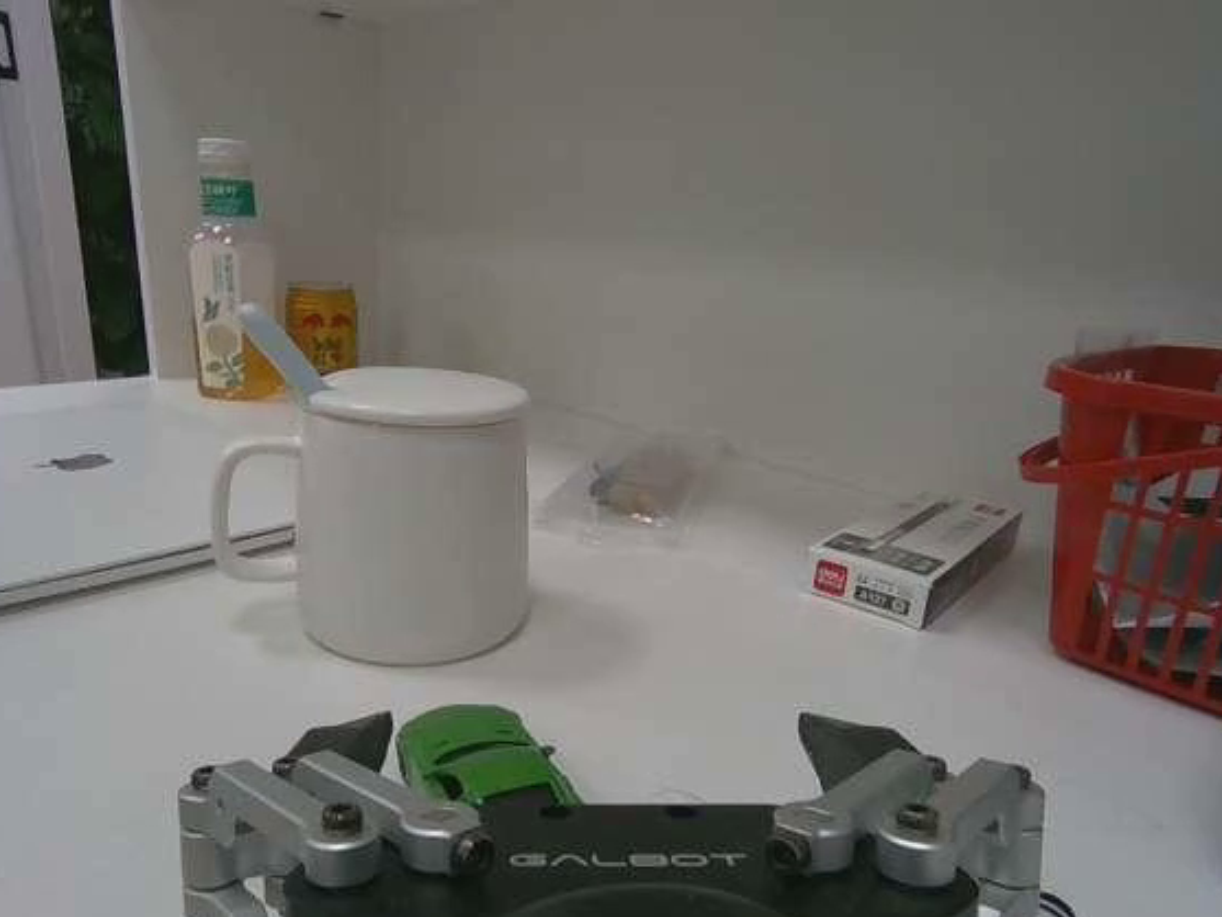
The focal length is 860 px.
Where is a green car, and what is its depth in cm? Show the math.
Position in the image: (483, 757)
Opposite edges: (398, 759), (552, 753)
Size in pixels = √((552 - 398)² + (759 - 753)²) = 154 px
Physical size ≈ 4.3 cm
Depth = focal length · physical size / size in pixels = 860 · 4.3 / 154 = 24.0 cm
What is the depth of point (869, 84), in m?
0.51
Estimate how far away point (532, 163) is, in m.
0.72
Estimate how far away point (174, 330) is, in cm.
78.4
